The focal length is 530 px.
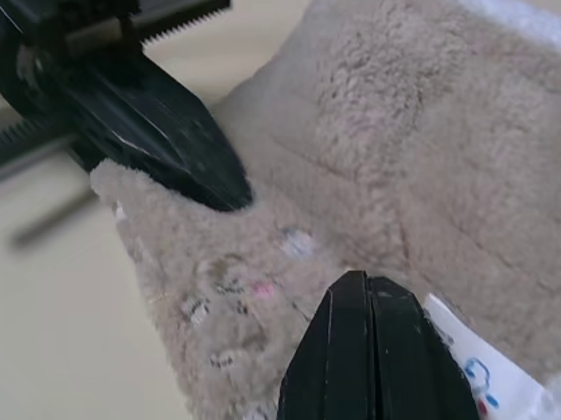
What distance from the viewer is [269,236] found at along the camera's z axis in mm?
147

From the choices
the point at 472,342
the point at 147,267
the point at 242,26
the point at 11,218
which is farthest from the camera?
the point at 242,26

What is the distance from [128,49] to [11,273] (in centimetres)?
8.7

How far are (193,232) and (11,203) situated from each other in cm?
9.6

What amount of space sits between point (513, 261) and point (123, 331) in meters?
0.10

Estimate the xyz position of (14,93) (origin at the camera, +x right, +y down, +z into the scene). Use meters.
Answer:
(-0.093, -0.040, 0.192)

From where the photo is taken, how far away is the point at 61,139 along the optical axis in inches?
7.65

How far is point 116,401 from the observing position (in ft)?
0.43

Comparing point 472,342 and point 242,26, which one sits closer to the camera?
point 472,342

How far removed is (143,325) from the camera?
15.0 centimetres

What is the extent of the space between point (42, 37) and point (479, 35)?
0.13 metres

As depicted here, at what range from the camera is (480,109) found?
13.7 centimetres

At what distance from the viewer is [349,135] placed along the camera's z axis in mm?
155

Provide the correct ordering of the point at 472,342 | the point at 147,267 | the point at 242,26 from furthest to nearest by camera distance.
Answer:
the point at 242,26 → the point at 147,267 → the point at 472,342

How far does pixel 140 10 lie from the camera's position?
0.625 ft

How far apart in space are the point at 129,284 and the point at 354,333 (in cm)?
9.0

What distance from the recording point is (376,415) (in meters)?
0.08

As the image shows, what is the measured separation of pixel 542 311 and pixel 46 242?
0.516ft

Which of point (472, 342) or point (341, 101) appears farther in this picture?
point (341, 101)

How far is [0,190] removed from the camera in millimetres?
214

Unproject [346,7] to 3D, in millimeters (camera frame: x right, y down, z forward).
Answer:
(21, -64, 172)

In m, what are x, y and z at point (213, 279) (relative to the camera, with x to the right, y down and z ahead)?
(-0.017, 0.018, 0.138)

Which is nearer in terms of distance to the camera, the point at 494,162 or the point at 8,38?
the point at 494,162
